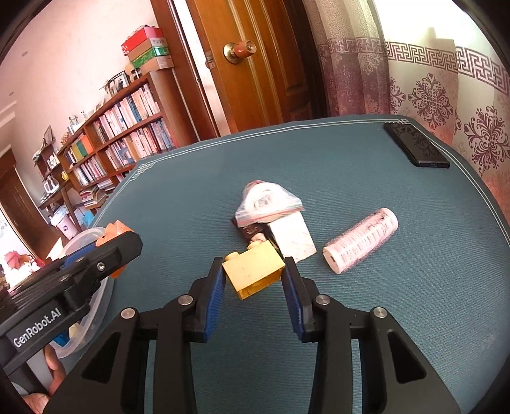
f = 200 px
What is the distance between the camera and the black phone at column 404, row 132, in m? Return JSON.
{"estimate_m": 0.261}
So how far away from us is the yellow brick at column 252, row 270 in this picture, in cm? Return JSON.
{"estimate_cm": 10.7}
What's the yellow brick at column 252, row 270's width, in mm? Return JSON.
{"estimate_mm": 31}
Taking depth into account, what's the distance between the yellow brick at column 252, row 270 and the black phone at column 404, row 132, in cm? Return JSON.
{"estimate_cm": 37.3}
